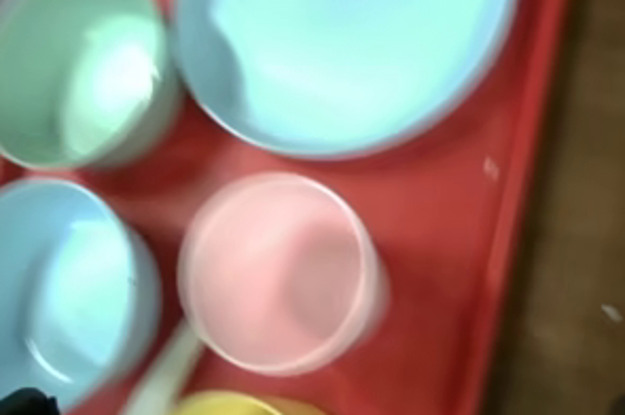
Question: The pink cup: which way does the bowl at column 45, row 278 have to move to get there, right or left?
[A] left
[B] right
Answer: B

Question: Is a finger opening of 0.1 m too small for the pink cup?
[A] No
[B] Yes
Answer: A

